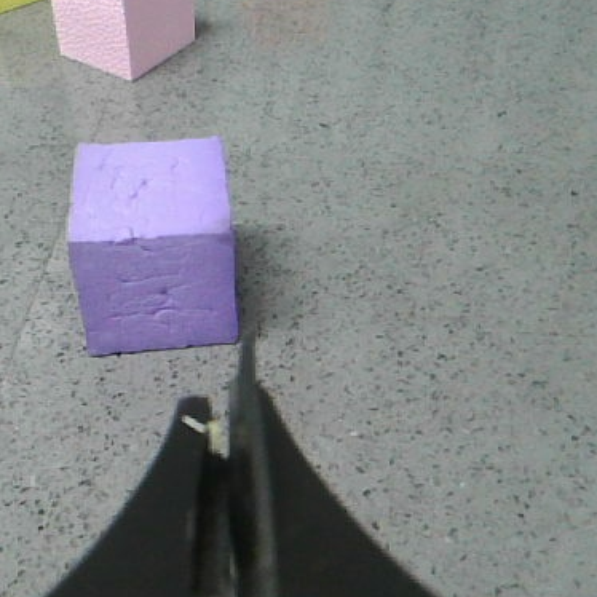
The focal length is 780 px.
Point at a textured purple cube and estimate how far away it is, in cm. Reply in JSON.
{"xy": [150, 237], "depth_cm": 27.0}
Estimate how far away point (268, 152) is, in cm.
40.5
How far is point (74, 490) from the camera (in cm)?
26.3
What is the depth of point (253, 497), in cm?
8.5
